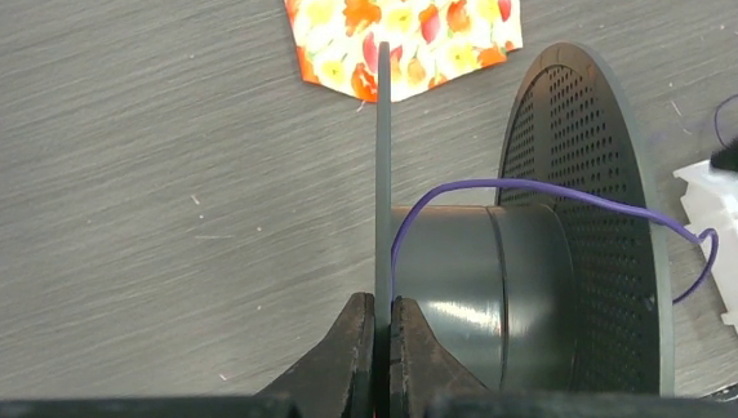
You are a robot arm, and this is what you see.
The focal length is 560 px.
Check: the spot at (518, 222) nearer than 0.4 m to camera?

Yes.

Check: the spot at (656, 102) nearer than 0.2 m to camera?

No.

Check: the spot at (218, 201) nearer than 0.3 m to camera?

No.

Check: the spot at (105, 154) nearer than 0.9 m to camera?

Yes.

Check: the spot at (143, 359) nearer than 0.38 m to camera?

No.

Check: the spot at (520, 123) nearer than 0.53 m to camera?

Yes.

